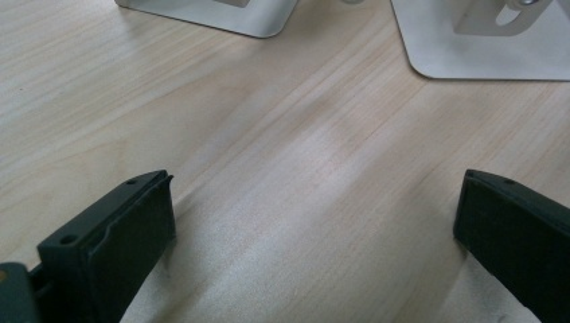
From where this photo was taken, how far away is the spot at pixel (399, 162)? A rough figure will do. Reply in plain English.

That's 11 centimetres.

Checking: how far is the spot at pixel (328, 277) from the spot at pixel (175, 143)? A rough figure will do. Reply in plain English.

About 7 centimetres, straight-line.

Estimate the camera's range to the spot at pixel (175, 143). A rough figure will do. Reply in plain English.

11 centimetres.

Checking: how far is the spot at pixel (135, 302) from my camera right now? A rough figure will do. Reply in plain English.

About 9 centimetres.

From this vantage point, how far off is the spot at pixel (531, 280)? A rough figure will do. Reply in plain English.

The depth is 6 centimetres.

